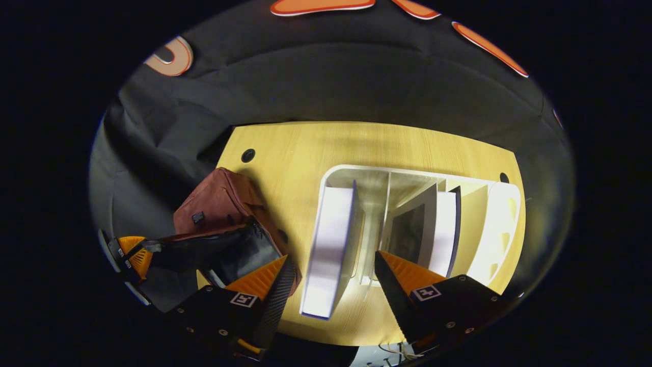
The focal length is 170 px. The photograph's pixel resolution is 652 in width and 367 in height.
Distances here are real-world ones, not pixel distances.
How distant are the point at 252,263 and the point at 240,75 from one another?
1.637 ft

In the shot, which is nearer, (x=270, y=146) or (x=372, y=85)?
(x=372, y=85)

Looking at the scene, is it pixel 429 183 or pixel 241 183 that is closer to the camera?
pixel 429 183

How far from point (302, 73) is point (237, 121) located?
14.55 inches

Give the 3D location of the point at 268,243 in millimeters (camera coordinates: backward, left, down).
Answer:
(-353, 142, 155)

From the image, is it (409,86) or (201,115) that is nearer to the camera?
(409,86)

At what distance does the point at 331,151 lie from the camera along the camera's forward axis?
0.434m

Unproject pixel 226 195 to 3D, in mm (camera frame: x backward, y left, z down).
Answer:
(-321, 228, 23)

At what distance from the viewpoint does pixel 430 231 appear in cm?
13.4

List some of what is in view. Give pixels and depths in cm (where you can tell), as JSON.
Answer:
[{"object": "bag", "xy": [219, 204], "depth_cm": 32.5}, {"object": "thick book", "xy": [331, 224]}]

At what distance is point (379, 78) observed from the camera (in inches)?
8.74

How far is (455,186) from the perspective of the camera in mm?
200

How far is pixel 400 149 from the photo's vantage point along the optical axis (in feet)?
1.312

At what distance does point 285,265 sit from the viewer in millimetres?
127

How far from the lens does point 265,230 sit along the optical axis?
0.312 metres

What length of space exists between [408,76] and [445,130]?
0.268 m

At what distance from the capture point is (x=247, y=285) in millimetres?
85

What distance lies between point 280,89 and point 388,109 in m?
0.258
